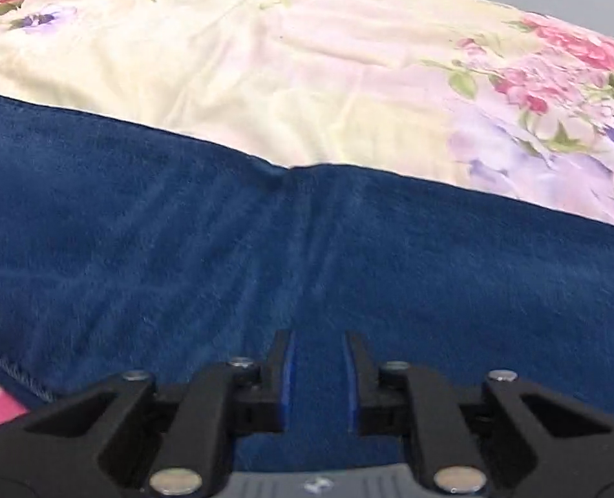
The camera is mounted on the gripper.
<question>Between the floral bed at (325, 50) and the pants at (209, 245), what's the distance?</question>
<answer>Measured in 3D, the distance from the floral bed at (325, 50) to the pants at (209, 245) is 10 inches.</answer>
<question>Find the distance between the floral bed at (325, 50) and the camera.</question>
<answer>Looking through the camera, the floral bed at (325, 50) is about 16 inches away.</answer>
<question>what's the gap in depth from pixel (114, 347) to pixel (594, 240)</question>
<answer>Along the optical axis, pixel (594, 240) is offset behind pixel (114, 347) by 2 inches.</answer>
